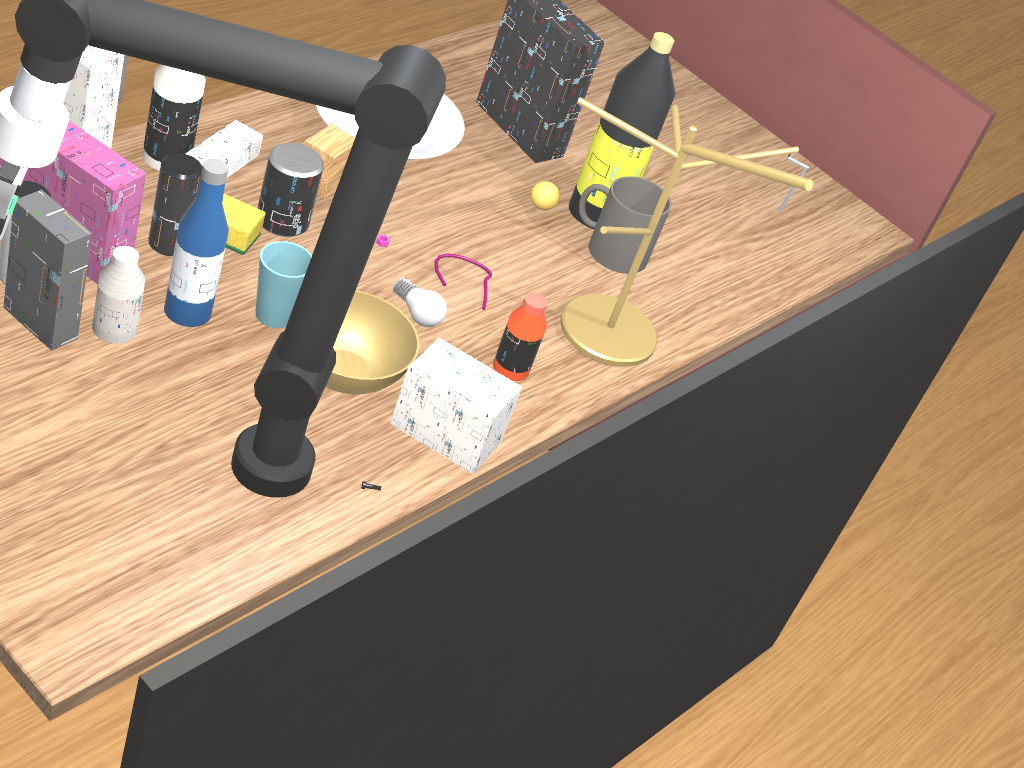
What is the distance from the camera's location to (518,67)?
2569 millimetres

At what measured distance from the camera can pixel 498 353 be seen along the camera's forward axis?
7.243 feet

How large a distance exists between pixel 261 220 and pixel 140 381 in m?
0.335

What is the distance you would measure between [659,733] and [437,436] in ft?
3.953

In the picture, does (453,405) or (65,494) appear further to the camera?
(453,405)

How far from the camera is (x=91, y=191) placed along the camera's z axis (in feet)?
6.742

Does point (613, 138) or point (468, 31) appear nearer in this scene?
point (613, 138)

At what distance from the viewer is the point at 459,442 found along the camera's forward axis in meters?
2.052

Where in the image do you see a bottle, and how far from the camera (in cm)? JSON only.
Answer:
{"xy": [172, 114], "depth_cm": 226.9}

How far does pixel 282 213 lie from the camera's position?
7.446ft

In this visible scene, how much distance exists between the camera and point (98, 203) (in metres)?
2.058

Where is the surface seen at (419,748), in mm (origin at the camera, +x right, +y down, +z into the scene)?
(-117, 460, 2134)

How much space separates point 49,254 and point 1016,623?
2336 millimetres

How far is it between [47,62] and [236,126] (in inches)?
29.16

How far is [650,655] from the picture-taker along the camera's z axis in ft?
8.743

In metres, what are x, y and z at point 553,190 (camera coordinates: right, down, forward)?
(0.061, -0.284, 2.485)

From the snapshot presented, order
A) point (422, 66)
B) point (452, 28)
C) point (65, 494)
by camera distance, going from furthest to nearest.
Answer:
point (452, 28) > point (65, 494) > point (422, 66)

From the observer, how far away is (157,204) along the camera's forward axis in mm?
2161
